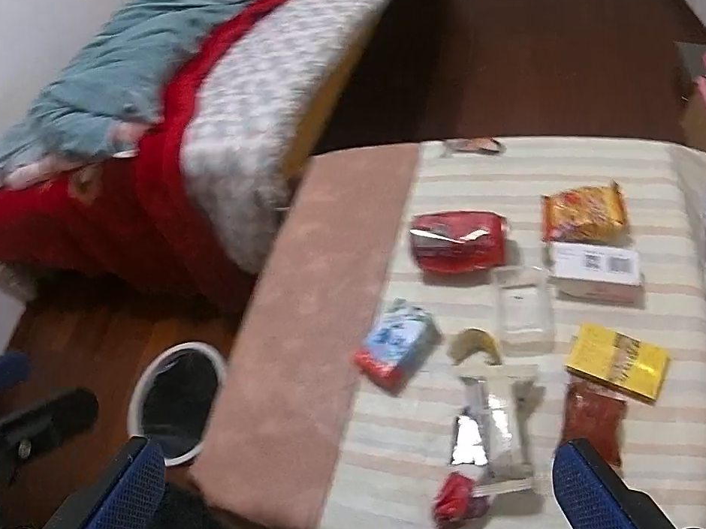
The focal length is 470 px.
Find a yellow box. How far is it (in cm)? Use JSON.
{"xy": [619, 362], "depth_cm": 40.7}
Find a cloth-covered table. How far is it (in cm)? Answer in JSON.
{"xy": [663, 459], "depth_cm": 35.4}
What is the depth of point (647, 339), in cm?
41.8
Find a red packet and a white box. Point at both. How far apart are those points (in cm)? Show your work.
Red packet: at (456, 241), depth ≈ 50.0 cm
White box: at (596, 270), depth ≈ 44.3 cm
Difference across the image ≈ 14.7 cm
Depth difference = 50.0 − 44.3 = 5.7 cm
Straight-line distance = √(difference across the image² + depth difference²) = √(14.7² + 5.7²) = 15.8 cm
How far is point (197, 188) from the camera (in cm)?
86.8
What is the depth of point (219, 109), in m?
0.897
